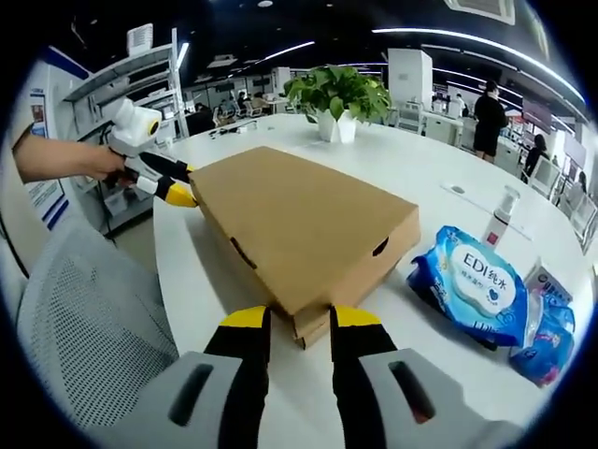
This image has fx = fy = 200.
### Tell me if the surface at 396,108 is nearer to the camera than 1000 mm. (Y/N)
N

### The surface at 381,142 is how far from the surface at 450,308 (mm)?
Around 685 mm, point to point.

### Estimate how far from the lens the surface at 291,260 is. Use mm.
The camera is 124 mm from the surface at 291,260.

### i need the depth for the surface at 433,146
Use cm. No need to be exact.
Its depth is about 68 cm.

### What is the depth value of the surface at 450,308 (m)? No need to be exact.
0.14 m or so.

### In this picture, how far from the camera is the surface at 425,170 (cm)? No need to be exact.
Close to 46 cm.

